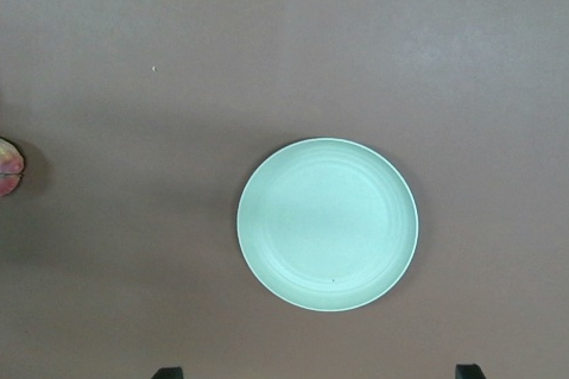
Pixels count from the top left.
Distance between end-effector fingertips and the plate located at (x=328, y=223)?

42.2 cm.

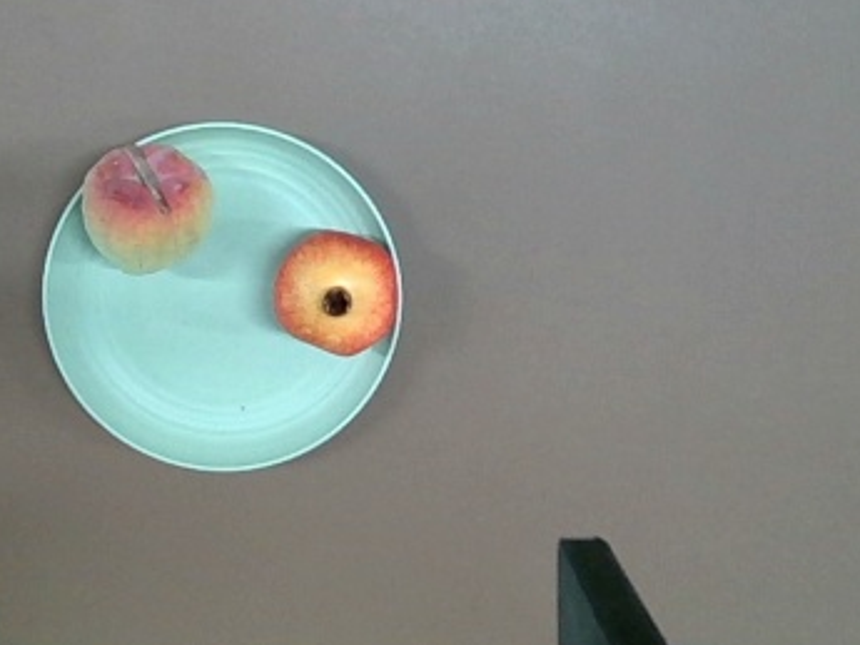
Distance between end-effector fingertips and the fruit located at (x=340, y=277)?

40.4 cm.

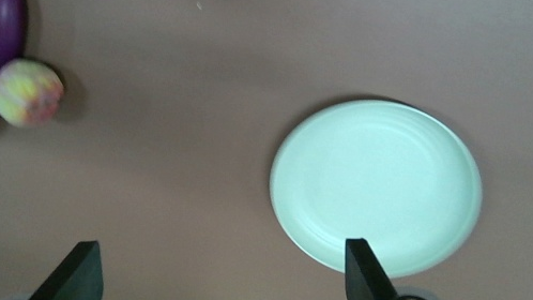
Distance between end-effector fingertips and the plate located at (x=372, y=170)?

34.6 cm.

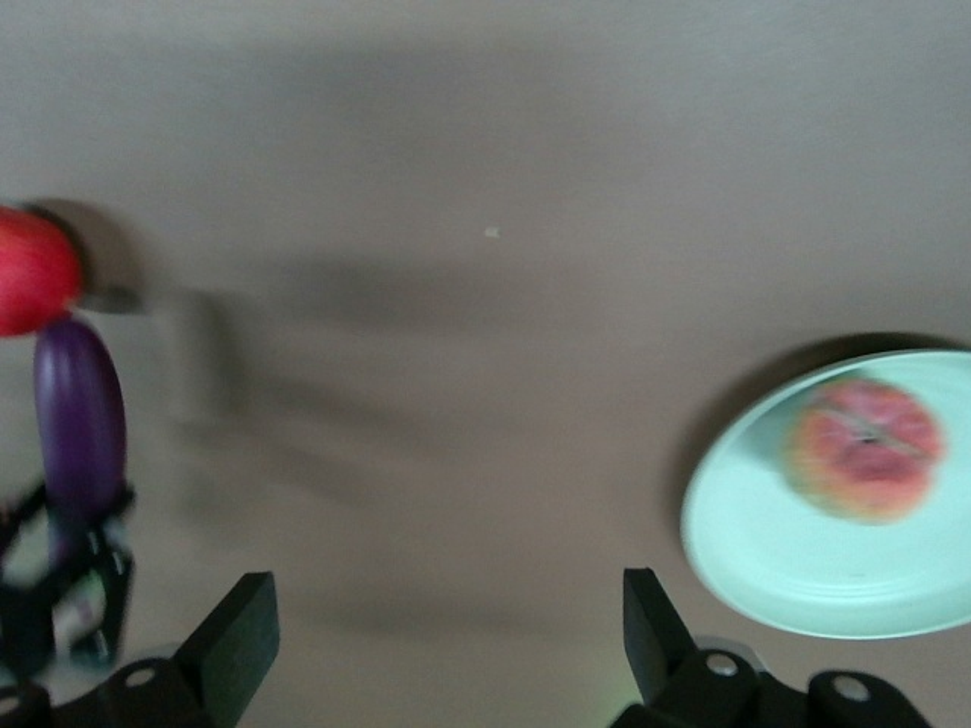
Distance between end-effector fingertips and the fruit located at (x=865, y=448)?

23.9 cm.

